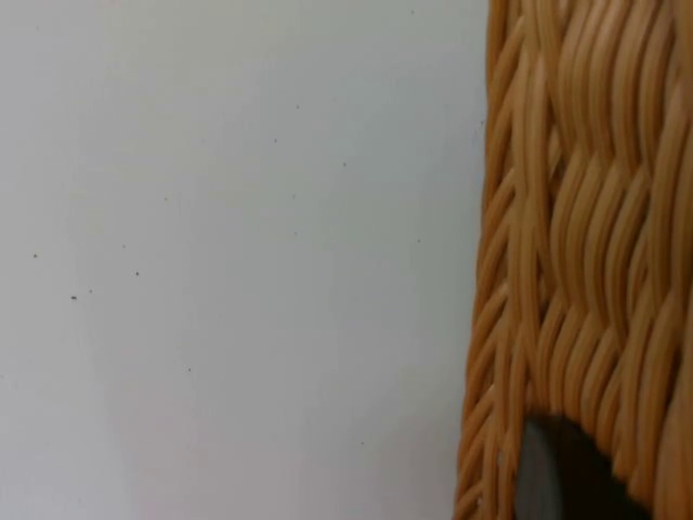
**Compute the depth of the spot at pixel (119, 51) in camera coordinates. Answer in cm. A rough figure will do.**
Approximately 17 cm.

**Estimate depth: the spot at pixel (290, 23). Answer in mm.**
It's about 195 mm away.

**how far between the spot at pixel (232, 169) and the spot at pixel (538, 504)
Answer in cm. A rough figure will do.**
Roughly 13 cm in a straight line.

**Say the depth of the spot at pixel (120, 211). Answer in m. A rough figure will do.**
It's about 0.18 m away.

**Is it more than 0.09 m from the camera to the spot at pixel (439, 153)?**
Yes.

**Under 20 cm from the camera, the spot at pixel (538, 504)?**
Yes.

